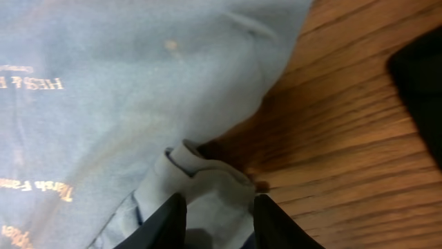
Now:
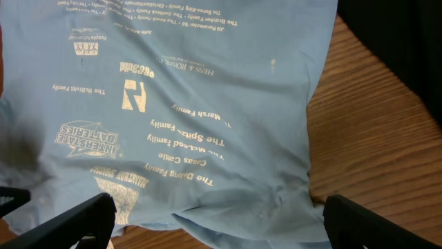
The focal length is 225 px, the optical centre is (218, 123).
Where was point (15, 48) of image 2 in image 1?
out of view
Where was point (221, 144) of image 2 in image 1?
out of view
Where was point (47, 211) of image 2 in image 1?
out of view
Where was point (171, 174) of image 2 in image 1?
out of view
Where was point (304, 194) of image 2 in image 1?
out of view
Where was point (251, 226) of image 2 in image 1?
out of view
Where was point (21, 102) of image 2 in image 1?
out of view
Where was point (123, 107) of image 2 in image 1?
out of view
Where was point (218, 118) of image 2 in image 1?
out of view
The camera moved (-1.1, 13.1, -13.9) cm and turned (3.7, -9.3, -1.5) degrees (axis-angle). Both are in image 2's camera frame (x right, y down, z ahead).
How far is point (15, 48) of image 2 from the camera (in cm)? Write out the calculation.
Same point in image 1: out of view, so can't triangulate
Depth ≈ 36.0 cm
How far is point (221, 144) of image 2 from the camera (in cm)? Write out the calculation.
Same point in image 1: out of view, so can't triangulate
Depth ≈ 27.7 cm
